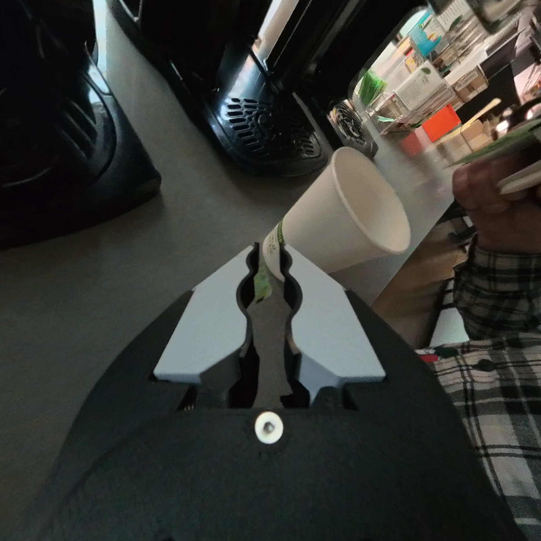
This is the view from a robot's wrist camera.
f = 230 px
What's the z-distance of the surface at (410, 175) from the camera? About 64.2 centimetres
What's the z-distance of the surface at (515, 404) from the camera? About 17.4 centimetres
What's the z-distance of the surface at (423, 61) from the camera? About 56.8 centimetres
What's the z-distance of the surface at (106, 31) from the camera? About 21.7 centimetres
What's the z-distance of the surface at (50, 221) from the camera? About 12.9 centimetres
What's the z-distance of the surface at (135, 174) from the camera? About 16.5 centimetres
